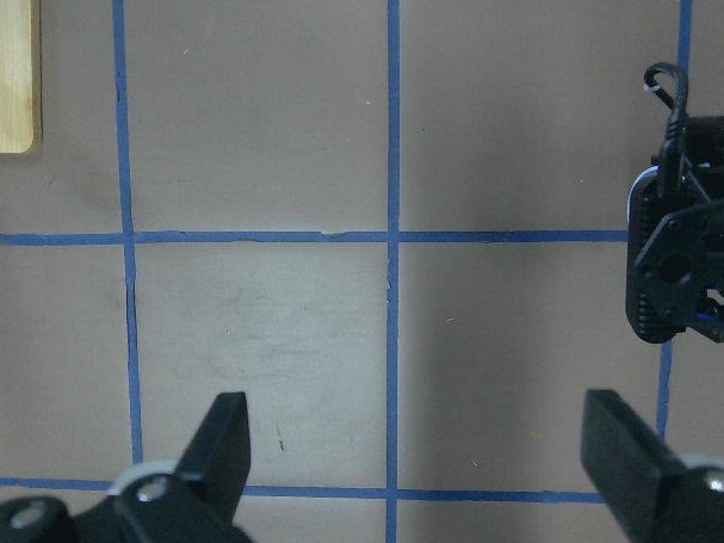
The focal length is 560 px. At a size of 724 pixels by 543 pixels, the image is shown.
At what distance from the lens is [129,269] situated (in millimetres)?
513

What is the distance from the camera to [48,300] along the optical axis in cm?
52.2

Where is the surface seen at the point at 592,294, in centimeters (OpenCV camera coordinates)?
(19.9, 2.0, 47.9)

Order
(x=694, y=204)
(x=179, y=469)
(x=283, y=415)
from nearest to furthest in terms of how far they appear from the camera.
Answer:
(x=179, y=469)
(x=694, y=204)
(x=283, y=415)

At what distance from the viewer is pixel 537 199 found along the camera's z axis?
1.557 ft

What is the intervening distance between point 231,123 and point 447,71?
192 millimetres

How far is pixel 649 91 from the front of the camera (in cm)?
45.7

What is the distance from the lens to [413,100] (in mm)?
475

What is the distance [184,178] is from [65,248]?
0.131 m

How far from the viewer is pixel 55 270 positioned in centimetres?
51.9

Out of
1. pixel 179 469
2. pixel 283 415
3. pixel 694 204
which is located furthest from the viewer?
pixel 283 415

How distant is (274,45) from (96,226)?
228 mm

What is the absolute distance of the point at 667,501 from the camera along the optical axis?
0.102m

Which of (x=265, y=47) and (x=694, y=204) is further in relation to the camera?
(x=265, y=47)

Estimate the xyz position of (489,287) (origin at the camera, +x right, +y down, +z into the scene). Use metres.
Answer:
(0.112, 0.014, 0.486)

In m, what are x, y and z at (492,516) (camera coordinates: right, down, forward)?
(0.119, 0.224, 0.508)

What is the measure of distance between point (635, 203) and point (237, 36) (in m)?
0.348

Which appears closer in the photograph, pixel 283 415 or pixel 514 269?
pixel 514 269

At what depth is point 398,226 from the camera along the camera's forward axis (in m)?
0.488

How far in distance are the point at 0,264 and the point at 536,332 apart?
0.492 m

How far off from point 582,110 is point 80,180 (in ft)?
1.458

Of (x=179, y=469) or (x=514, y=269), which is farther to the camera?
(x=514, y=269)

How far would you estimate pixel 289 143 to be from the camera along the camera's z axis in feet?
1.601
